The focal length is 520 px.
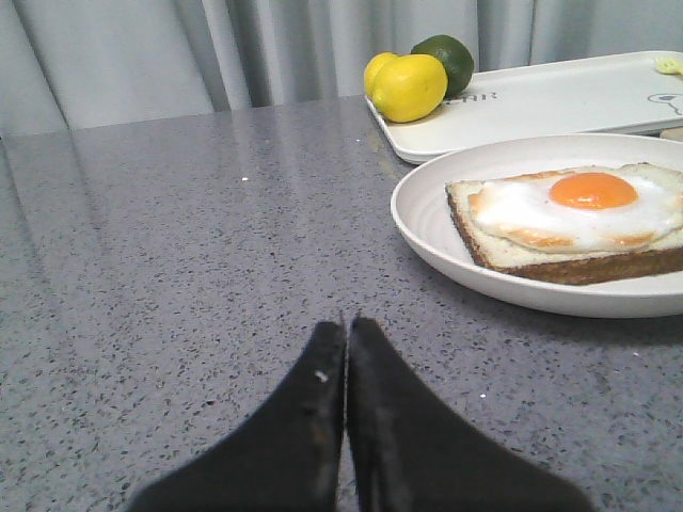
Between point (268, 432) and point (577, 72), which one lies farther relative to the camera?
point (577, 72)

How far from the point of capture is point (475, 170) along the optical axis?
1.181 feet

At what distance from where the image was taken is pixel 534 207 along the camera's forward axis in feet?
0.89

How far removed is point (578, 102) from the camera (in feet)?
1.72

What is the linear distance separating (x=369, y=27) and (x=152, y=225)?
42.8 cm

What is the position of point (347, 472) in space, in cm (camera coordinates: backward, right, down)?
(-19.4, 0.2, 8.8)

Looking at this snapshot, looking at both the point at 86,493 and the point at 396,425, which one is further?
the point at 86,493

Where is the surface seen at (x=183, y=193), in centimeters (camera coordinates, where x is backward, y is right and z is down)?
(-42.8, -13.0, -3.2)

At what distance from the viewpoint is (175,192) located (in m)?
0.43

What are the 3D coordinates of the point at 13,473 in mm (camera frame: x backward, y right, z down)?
(-189, -119, 87)

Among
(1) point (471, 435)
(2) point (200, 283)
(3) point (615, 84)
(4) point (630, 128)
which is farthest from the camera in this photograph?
(3) point (615, 84)

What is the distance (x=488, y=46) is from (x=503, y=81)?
9.3 cm

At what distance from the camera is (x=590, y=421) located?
0.18 m

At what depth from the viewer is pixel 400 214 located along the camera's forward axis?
29.2 cm

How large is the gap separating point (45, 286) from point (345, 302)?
0.610 ft

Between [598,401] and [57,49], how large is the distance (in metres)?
0.68

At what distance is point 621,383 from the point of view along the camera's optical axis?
194mm

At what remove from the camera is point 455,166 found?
1.165 feet

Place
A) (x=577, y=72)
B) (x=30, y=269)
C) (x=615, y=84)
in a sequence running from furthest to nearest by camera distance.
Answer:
(x=577, y=72)
(x=615, y=84)
(x=30, y=269)

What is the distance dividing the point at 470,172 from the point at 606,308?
172 mm

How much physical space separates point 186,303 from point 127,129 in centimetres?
44.5

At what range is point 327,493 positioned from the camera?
0.06 metres

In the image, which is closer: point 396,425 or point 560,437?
point 396,425
